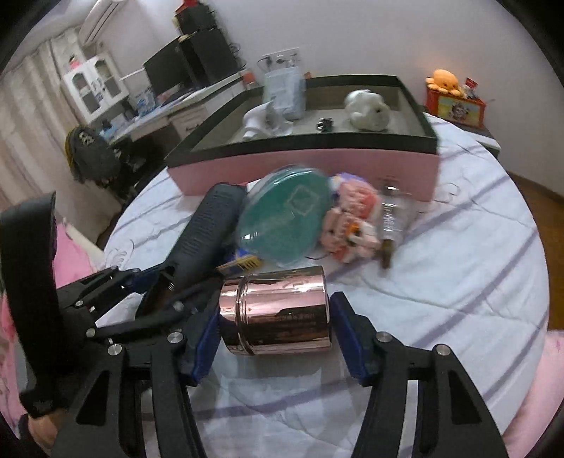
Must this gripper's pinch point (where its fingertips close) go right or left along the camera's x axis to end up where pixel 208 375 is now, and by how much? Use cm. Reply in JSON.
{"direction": "left", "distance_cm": 4.7}

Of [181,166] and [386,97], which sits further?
[386,97]

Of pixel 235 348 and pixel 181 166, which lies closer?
pixel 235 348

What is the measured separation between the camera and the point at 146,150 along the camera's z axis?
1537 millimetres

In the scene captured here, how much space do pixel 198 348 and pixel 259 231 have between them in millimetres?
84

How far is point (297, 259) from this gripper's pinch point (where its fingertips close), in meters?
0.036

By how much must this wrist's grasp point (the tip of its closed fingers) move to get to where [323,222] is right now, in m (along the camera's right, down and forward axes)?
(0.029, -0.049, 0.012)

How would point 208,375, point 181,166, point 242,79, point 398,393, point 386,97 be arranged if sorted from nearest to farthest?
point 398,393, point 208,375, point 181,166, point 386,97, point 242,79

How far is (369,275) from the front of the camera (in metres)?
0.131

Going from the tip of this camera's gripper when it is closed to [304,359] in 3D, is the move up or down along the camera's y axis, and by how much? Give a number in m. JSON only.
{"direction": "down", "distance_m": 0.031}

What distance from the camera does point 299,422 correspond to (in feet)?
0.287

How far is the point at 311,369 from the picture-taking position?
0.106 metres

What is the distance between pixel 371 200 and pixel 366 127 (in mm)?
163

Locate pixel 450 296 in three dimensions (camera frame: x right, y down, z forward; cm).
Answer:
(10.9, 3.4, 10.2)

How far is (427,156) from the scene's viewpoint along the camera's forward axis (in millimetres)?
122

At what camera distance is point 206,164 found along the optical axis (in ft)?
0.668

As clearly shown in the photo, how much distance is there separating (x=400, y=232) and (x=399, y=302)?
50mm

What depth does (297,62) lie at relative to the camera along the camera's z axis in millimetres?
989

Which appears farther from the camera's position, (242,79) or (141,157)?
(141,157)

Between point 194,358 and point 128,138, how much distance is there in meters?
1.967

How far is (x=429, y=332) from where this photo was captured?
0.095m

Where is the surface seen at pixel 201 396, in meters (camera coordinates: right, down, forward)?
(-0.050, 0.101, 0.109)

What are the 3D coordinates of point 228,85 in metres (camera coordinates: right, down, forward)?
(-0.286, -0.913, 1.012)

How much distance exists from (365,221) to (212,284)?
0.113 m

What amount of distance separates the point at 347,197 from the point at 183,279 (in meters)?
0.123

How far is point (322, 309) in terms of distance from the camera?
0.093 metres

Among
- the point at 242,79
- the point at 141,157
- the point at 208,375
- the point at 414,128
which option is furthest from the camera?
the point at 141,157
